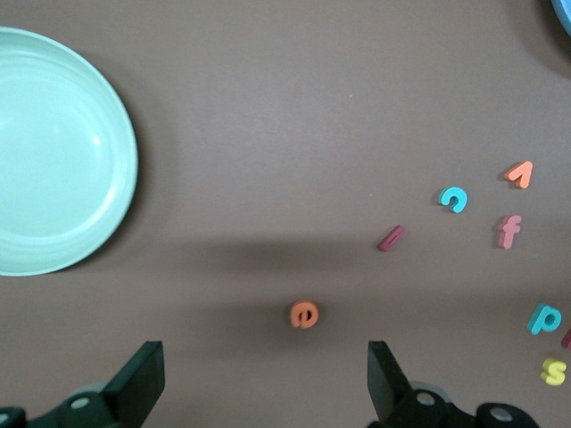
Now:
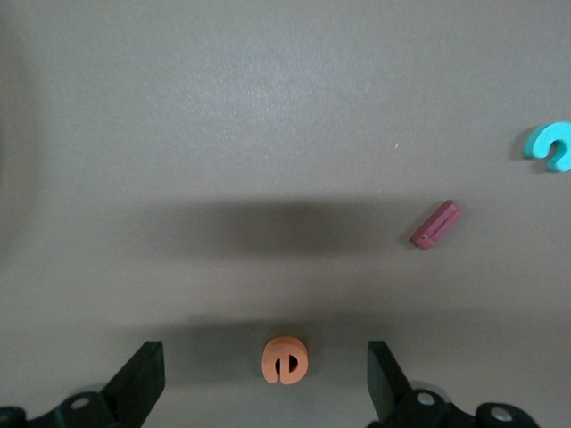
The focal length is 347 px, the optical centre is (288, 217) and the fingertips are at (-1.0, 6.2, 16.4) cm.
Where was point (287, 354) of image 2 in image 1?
[306, 309]
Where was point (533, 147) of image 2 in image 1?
[442, 199]
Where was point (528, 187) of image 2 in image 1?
[441, 220]
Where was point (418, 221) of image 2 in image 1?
[381, 236]
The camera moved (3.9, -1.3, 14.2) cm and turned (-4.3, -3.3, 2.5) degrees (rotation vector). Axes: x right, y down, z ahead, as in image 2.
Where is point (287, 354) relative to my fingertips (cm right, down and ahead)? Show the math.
In image 1: (306, 309)
Lens distortion: small
With the camera's turn undone = (306, 309) rotated by (4.3, 3.3, -2.5) degrees = (329, 281)
Parallax in y = 281 - 354 = -73 px
Pixels from centre = 281 - 217 = 64 px
Depth = (focal length * move down - pixels from centre * move ahead) / parallax = (347 * (-1.3) - 64 * 14.2) / (-73) = (-451.1 - 908.8) / (-73) = -1359.9 / (-73) = 18.6 cm
Right of the camera = (x - centre x) * depth / focal length = (287 - 288) * 18.6 / 347 = -0.1 cm
Down from the camera = (y - centre y) * depth / focal length = (354 - 217) * 18.6 / 347 = 7.3 cm
From the fingertips = (right, down, depth) - fingertips = (-0.1, 7.3, 18.6) - (-1.0, 6.2, 16.4) = (0.9, 1.1, 2.2) cm
Is that point where the fingertips would close? no
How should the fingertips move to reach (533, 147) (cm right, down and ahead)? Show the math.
In image 1: (442, 199)
Lens distortion: small
With the camera's turn undone = (442, 199) rotated by (4.3, 3.3, -2.5) degrees = (466, 164)
Parallax in x = 466 - 533 = -67 px
Pixels from centre = 466 - 288 = 178 px
Depth = (focal length * move right - pixels from centre * move ahead) / parallax = (347 * 3.9 - 178 * 14.2) / (-67) = (1353.3 - 2527.6) / (-67) = -1174.3 / (-67) = 17.5 cm
Right of the camera: about 12.5 cm
Down from the camera: about -3.6 cm
From the fingertips = (right, down, depth) - fingertips = (12.5, -3.6, 17.5) - (-1.0, 6.2, 16.4) = (13.5, -9.8, 1.1) cm
Is that point where the fingertips would close? no
